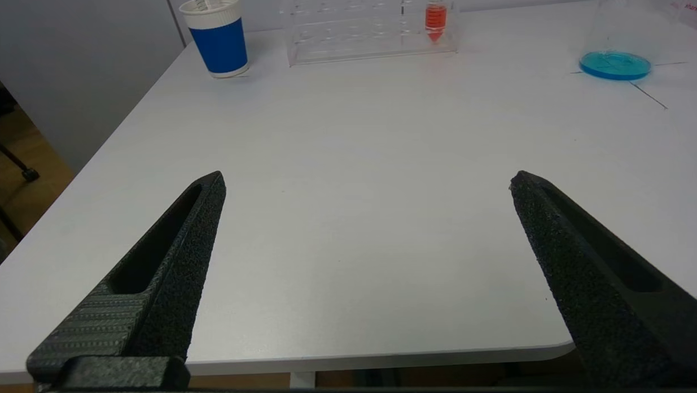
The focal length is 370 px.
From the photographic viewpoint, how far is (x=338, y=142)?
370 mm

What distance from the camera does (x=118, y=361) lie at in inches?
2.34

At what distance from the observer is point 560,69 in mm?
452

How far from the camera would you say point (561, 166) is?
31.6 cm

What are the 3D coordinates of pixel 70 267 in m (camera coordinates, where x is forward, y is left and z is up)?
(0.276, 0.216, -0.055)

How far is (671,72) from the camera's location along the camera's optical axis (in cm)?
42.0

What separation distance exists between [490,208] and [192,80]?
45.3cm

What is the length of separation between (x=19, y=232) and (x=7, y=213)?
216mm

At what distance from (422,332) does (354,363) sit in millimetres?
44

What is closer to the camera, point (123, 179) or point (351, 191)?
point (351, 191)

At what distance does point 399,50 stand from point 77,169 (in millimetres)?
916

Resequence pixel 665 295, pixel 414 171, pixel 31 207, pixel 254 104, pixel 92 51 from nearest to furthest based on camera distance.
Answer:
pixel 665 295, pixel 414 171, pixel 254 104, pixel 92 51, pixel 31 207

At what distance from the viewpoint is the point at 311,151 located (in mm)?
362

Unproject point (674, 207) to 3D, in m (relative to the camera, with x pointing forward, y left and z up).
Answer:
(0.273, -0.241, -0.008)

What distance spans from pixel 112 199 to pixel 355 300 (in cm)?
25.3

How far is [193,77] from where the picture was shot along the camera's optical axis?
533 millimetres

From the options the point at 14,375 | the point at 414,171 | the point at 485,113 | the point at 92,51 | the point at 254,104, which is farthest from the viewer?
the point at 92,51

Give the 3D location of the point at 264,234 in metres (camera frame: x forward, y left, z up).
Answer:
(0.284, 0.066, -0.029)

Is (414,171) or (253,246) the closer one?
(253,246)

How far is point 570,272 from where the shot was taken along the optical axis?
9.0 cm

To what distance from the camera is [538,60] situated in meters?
0.473

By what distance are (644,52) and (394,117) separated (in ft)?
0.956
